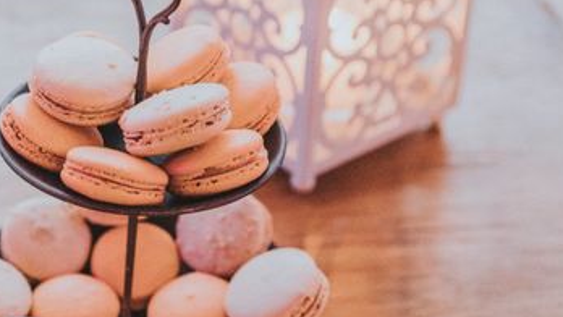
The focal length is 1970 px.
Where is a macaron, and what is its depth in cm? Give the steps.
Location: (175, 120)
Opposite edges: (122, 136), (228, 101)
Size in pixels = √((228 − 122)² + (136 − 101)²) = 112 px
True size ≈ 4.1 cm
Distance = focal length × true size ÷ size in pixels = 1970 × 4.1 ÷ 112 = 72.1 cm
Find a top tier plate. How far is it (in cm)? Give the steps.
Location: (114, 143)
Opposite edges: (4, 159), (269, 178)
Size in pixels = √((269 − 4)² + (178 − 159)²) = 266 px
True size ≈ 9.8 cm
Distance = focal length × true size ÷ size in pixels = 1970 × 9.8 ÷ 266 = 72.6 cm
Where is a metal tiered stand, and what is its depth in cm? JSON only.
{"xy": [165, 215], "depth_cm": 78.1}
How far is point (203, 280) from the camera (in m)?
0.794
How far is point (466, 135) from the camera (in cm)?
97.1
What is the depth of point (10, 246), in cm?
80.8
